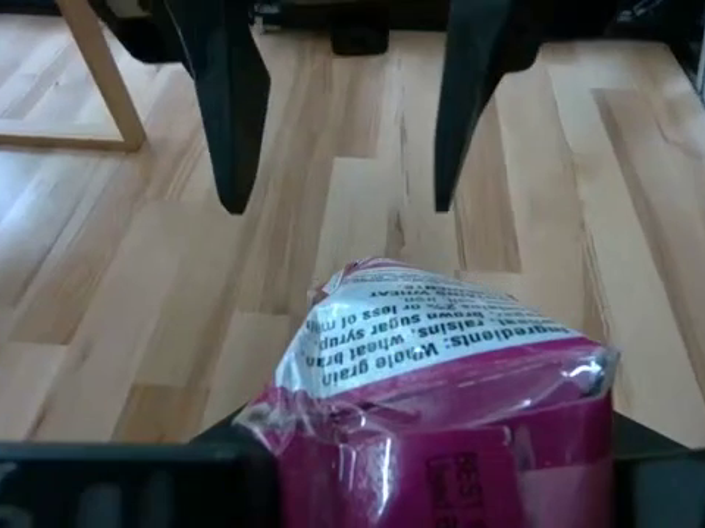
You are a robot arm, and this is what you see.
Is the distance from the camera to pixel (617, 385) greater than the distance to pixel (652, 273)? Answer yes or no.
No
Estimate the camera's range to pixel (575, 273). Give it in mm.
Roughly 301 millimeters
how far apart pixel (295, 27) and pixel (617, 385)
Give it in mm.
Roughly 446 millimeters
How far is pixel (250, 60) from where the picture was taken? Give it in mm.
Roughly 161 millimeters
